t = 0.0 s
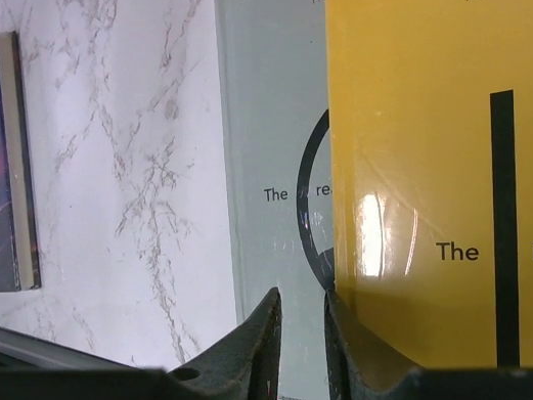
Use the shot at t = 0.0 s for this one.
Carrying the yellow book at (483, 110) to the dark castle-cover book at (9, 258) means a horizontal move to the left in the frame.
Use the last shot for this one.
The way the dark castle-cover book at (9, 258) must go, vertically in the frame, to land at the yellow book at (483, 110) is up.
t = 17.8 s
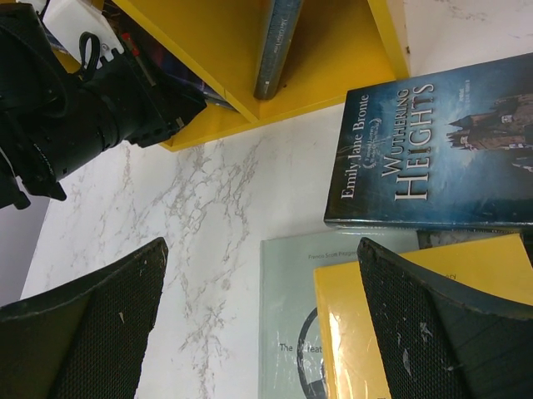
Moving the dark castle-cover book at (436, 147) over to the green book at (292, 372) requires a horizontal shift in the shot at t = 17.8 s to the left.
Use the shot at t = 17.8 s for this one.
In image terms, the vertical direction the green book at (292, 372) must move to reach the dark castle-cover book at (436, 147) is up.
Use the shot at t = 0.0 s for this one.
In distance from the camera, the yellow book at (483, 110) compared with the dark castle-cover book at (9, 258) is closer.
